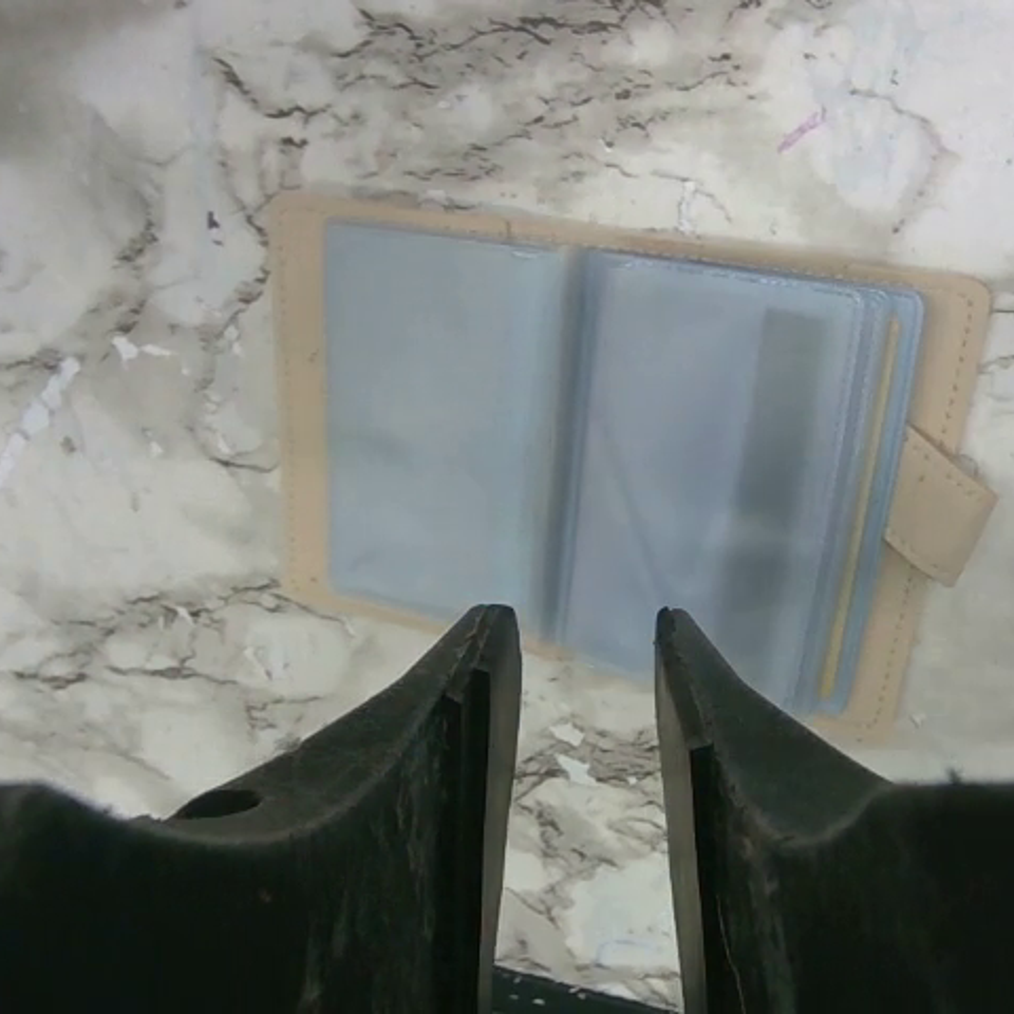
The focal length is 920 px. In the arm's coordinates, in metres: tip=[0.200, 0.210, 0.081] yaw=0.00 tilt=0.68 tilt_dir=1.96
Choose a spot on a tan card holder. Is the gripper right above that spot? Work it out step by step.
Tan card holder: pixel (943, 501)
Spot straight below the gripper: (683, 521)
Error right in the picture ≈ 0.057 m
Error up in the picture ≈ 0.008 m
Picture right, in the arm's axes = (cos(yaw), sin(yaw)) = (cos(0.00), sin(0.00)) = (1.000, 0.000)
Picture up, in the arm's axes = (-sin(yaw), cos(yaw)) = (0.000, 1.000)
Move = error right · picture right + error up · picture up = 0.057 · (1.000, 0.000) + 0.008 · (0.000, 1.000) = (0.057, 0.008) m
New position = tip + move = (0.200, 0.210) + (0.057, 0.008) = (0.257, 0.218) m
Length of the move = √(0.057² + 0.008²) = 0.058 m
Lined up (within 0.02 m)? 0.058 ≥ 0.02, so no
